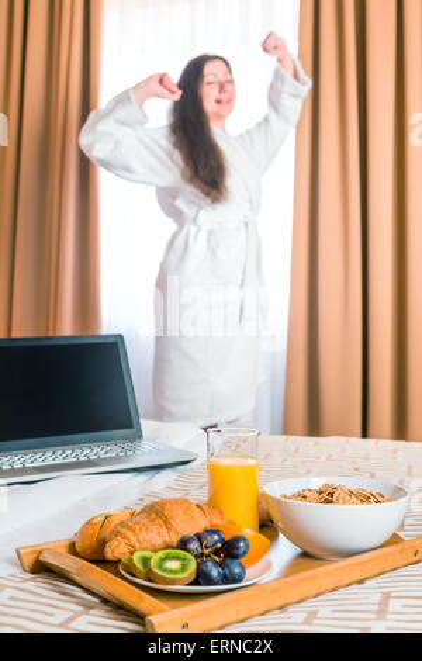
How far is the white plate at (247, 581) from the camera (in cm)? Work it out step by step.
Opposite edges: (121, 576), (270, 570)
True size ~ 12.2 cm
Size in the image = sqrt((270 - 121)**2 + (576 - 570)**2) = 149 px
Focal length ~ 690 px
Depth = focal length * true size / size in the image = 690 * 12.2 / 149 = 56.5 cm
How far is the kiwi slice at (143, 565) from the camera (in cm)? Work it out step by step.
Opposite edges: (142, 550), (142, 579)
True size ~ 2.4 cm
Size in the image = 579 - 550 = 29 px
Depth = focal length * true size / size in the image = 690 * 2.4 / 29 = 57.1 cm
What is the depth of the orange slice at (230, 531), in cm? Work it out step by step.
Opposite edges: (215, 522), (252, 566)
True size ~ 5.6 cm
Size in the image = sqrt((252 - 215)**2 + (566 - 522)**2) = 57 px
Depth = focal length * true size / size in the image = 690 * 5.6 / 57 = 67.8 cm
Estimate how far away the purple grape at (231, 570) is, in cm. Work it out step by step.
Opposite edges: (233, 559), (233, 584)
True size ~ 2.1 cm
Size in the image = 584 - 559 = 25 px
Depth = focal length * true size / size in the image = 690 * 2.1 / 25 = 58.0 cm
